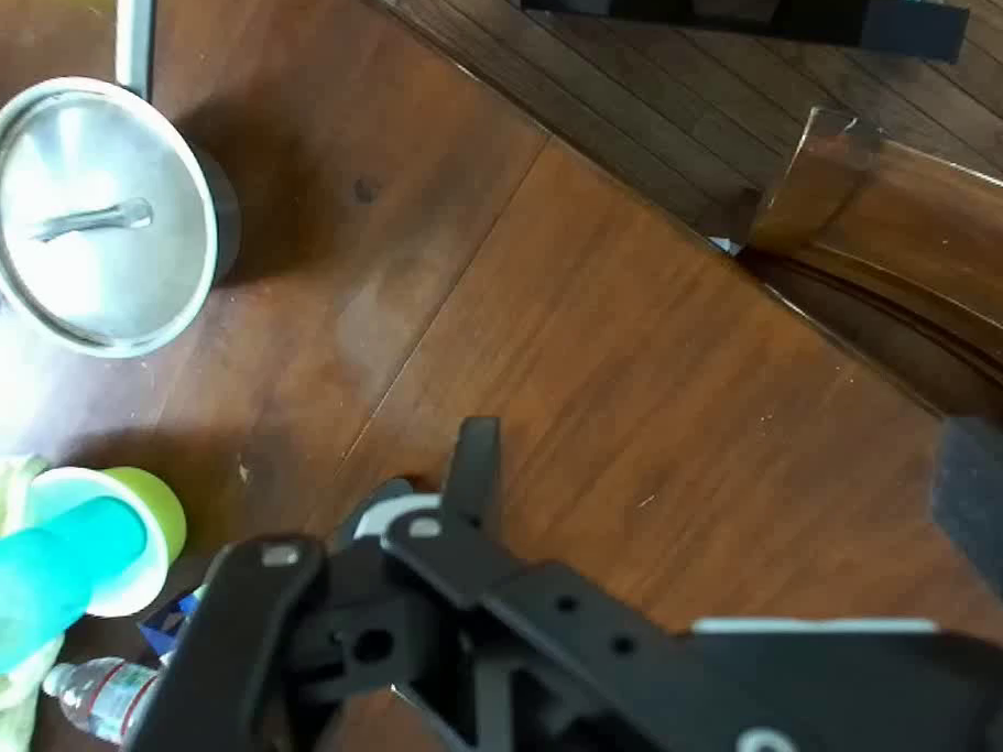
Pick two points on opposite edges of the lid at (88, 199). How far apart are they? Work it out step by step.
Physical size ≈ 19.3 cm
Edge pixels: (38, 85), (154, 348)
Size in pixels = √((154 − 38)² + (348 − 85)²) = 287 px
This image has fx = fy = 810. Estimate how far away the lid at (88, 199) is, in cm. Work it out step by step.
Distance = focal length × physical size / size in pixels = 810 × 19.3 / 287 = 54.5 cm
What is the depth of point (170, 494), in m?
0.713
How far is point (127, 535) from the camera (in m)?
0.669
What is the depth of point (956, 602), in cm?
61.6
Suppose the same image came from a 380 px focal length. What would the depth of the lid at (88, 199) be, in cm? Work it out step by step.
Distance = focal length × physical size / size in pixels = 380 × 19.3 / 287 = 25.6 cm
